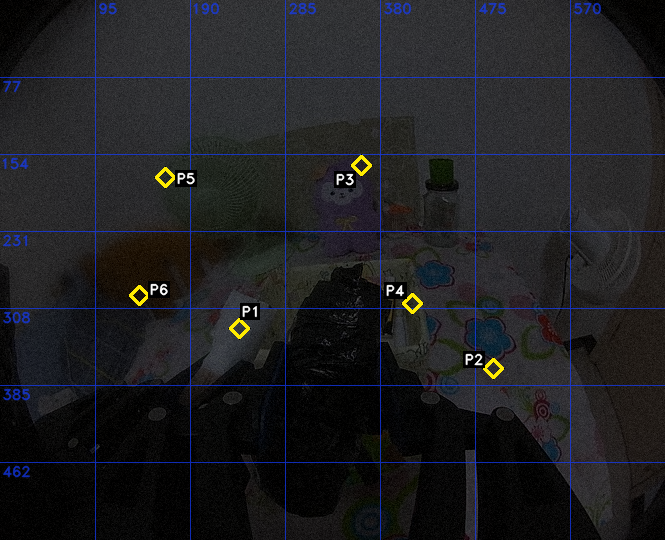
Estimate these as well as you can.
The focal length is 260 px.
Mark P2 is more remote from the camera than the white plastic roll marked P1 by 4.7 in.
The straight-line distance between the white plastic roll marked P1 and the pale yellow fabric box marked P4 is 7.6 in.
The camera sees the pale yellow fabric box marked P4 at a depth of 10.8 in.
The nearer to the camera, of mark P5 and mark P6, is mark P5.
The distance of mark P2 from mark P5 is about 25.0 in.
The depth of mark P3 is 22.4 in.
